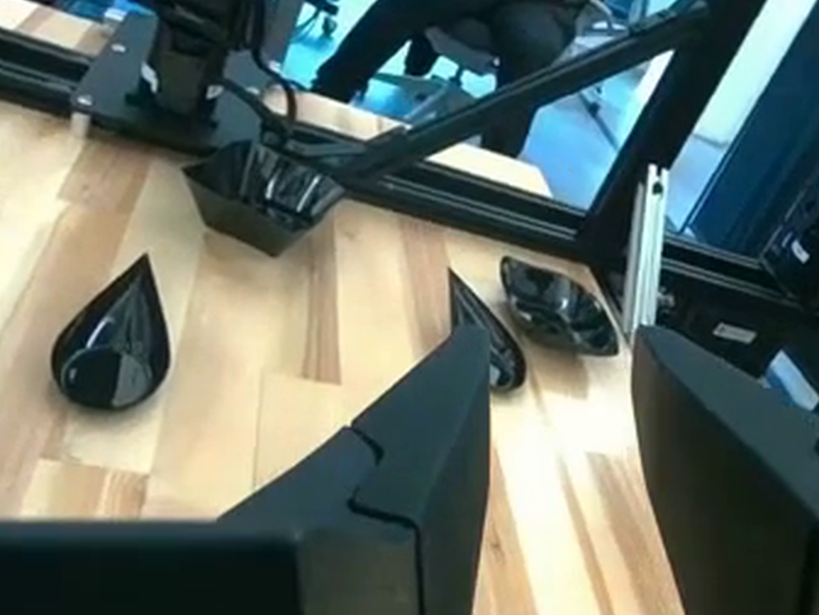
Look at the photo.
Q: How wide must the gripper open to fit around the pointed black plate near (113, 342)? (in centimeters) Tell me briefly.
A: 6.1 cm wide.
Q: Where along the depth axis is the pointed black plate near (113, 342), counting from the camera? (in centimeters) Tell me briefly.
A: The depth is 36.7 cm.
